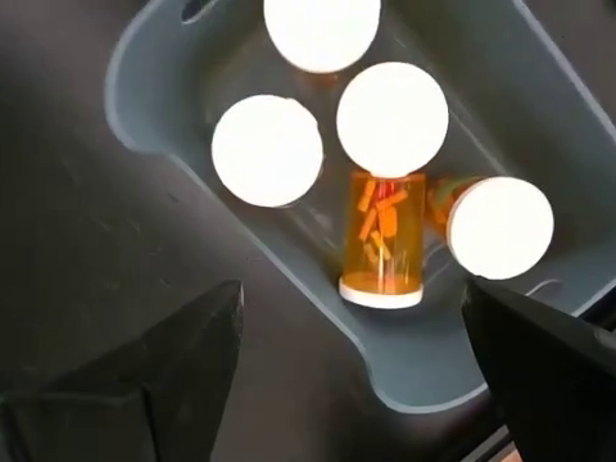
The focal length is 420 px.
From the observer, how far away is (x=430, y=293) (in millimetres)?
246

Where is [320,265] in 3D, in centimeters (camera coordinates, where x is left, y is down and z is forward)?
(-0.7, 2.0, 24.5)

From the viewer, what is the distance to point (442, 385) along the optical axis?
192mm

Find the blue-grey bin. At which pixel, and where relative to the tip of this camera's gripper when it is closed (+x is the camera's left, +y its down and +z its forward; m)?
(171, 77), offset (0.076, -0.087, 0.080)

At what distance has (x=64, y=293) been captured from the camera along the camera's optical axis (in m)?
0.264

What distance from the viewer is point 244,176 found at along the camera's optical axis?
0.177 metres

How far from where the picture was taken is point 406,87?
171 millimetres

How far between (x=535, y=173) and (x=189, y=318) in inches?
7.96

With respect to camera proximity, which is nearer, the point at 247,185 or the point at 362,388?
the point at 247,185

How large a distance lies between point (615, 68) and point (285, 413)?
290mm

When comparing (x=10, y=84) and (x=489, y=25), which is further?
(x=10, y=84)

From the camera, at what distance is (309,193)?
246mm

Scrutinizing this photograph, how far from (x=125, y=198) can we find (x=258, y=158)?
116 mm

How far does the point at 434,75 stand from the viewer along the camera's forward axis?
23.0cm

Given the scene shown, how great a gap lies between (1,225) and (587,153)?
320 millimetres

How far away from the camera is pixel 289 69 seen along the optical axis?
233 millimetres

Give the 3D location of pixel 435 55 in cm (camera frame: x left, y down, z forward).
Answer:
(-7.0, -9.6, 22.4)

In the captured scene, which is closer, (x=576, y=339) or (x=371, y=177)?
(x=576, y=339)
